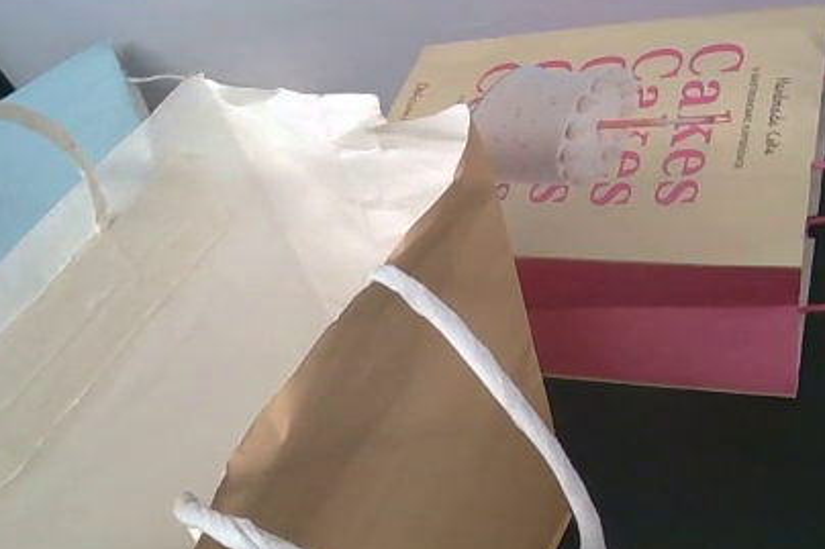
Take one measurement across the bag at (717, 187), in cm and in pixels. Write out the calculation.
Real size: about 22.9 cm
Edge pixels: (702, 19), (737, 391)
Size in pixels = sqrt((737 - 702)^2 + (391 - 19)^2) = 374 px
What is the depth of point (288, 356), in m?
0.363
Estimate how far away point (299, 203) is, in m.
0.310
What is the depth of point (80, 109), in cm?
72.2
